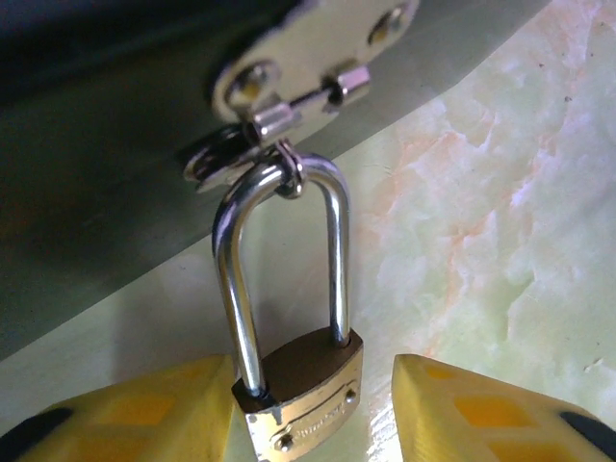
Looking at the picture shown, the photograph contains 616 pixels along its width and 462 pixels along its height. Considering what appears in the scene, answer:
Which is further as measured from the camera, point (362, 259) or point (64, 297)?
point (362, 259)

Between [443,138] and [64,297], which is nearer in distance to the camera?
[64,297]

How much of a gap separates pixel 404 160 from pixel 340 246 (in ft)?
0.24

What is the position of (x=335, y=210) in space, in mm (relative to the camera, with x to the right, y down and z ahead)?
(5, -3, 63)

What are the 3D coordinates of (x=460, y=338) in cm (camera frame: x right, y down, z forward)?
(4.9, 3.5, 12.1)

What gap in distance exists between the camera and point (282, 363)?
8.1cm

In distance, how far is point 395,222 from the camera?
0.12 m

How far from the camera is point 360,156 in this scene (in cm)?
12.5

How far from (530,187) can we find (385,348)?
0.297ft

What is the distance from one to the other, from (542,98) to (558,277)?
3.10 inches

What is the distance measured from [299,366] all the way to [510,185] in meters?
0.11

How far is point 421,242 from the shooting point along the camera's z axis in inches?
4.92

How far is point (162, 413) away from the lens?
0.07m

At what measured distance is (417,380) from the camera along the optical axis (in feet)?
0.25

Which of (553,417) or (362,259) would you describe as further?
(362,259)

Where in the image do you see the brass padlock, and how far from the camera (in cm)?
(303, 386), 7.6 cm

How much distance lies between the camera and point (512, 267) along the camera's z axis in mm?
135

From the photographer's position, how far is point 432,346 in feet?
0.38
